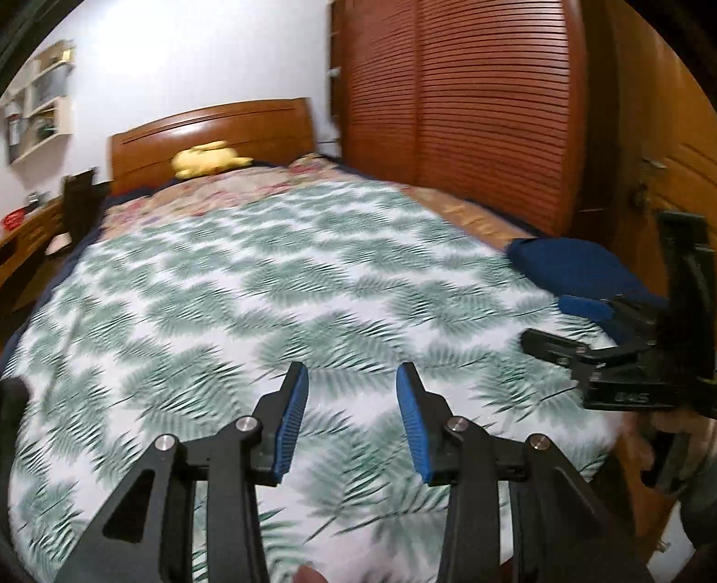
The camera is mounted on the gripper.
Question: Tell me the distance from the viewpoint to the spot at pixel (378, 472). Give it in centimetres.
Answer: ~21.7 cm

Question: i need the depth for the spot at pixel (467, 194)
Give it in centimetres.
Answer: ~94.6 cm

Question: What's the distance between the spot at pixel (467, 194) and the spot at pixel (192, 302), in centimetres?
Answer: ~94.3 cm

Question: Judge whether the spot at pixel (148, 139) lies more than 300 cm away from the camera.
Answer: No

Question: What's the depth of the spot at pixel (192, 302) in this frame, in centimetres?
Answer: ~46.0 cm

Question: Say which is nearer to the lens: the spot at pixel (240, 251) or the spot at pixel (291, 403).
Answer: The spot at pixel (291, 403)

